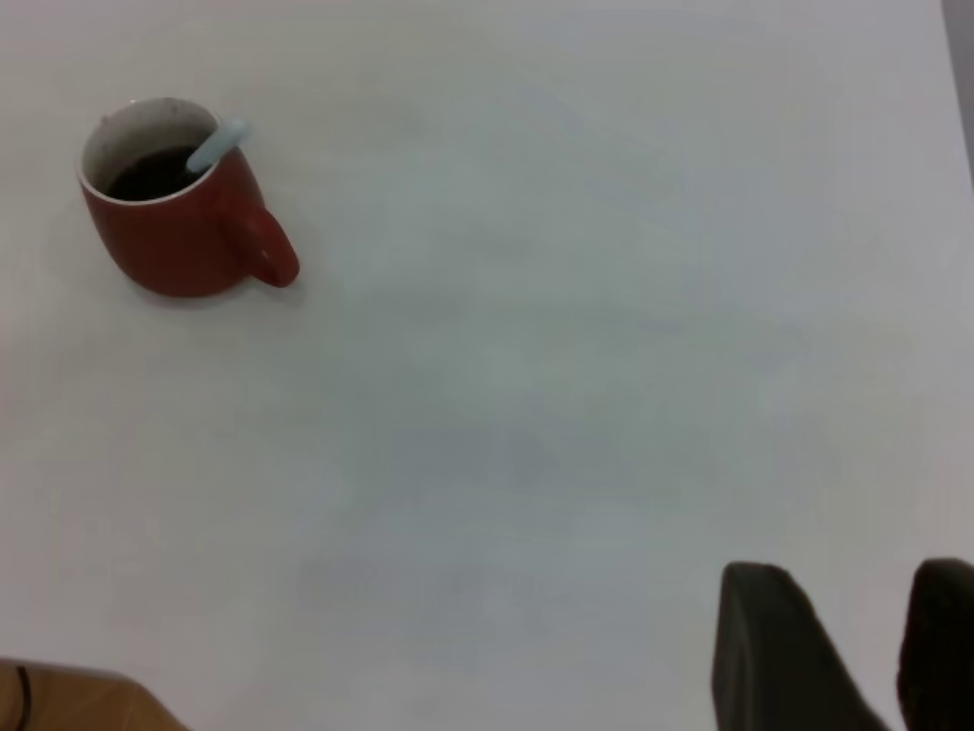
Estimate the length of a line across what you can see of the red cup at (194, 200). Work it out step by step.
Physical span ≈ 9.5 cm
Edge pixels: (106, 248), (250, 171)
Span in pixels = √((250 − 106)² + (248 − 171)²) = 163 px
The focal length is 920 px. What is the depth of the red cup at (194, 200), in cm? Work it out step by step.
Distance = focal length × physical span ÷ span in pixels = 920 × 9.5 ÷ 163 = 53.6 cm
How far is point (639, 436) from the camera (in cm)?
53.7
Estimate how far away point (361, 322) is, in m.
0.57
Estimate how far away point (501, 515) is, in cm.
51.3
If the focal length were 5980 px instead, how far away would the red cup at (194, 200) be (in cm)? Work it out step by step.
Distance = focal length × physical span ÷ span in pixels = 5980 × 9.5 ÷ 163 = 348.5 cm
